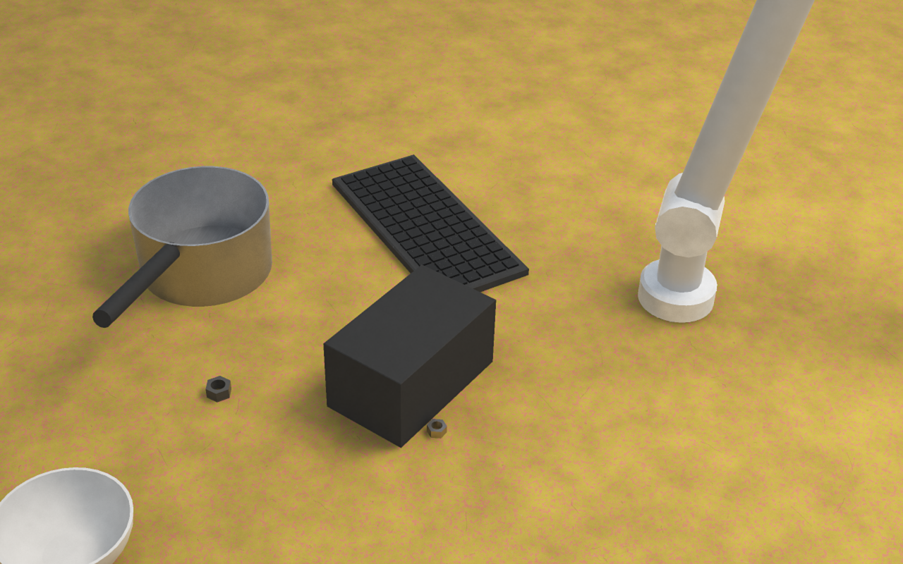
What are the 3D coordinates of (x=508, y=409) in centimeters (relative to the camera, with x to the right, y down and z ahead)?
(6.4, 14.3, 139.1)

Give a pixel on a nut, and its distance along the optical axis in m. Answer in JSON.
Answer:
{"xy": [216, 385], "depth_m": 1.404}

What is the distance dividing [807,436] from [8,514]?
33.10 inches

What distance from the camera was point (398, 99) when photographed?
1.915 metres

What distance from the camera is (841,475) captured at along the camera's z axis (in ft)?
4.344

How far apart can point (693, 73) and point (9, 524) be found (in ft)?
4.179

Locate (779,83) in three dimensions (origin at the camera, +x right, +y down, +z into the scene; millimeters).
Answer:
(523, -316, 1979)

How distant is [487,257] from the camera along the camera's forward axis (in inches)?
62.22

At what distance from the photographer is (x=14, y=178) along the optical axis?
5.663 ft

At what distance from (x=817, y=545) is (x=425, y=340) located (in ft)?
1.486

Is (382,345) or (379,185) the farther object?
(379,185)

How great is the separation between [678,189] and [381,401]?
42.7 centimetres

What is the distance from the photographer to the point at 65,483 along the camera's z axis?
124.4cm

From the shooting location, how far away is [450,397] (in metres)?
1.394

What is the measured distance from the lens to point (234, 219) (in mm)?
1631

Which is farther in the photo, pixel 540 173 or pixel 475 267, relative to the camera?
pixel 540 173

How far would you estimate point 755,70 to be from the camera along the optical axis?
130.2 cm

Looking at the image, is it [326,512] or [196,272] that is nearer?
[326,512]
